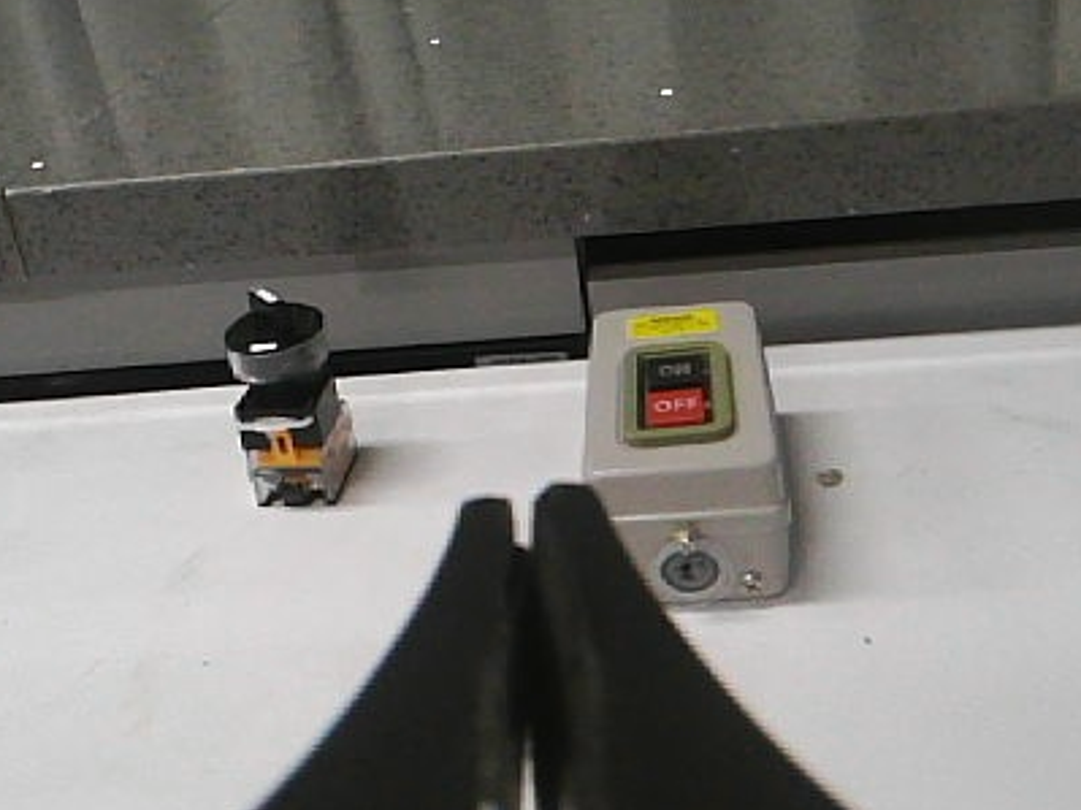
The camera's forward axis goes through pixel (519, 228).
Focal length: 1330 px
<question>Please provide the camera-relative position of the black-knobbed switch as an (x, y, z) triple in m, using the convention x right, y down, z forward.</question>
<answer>(-0.080, 0.059, 0.451)</answer>
